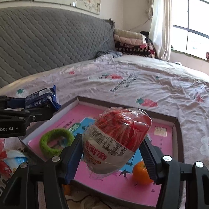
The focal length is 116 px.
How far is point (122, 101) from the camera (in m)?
0.39
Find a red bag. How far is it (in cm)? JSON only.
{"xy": [118, 134], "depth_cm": 9.2}
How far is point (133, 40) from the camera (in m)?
1.60
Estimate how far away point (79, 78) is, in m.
0.54
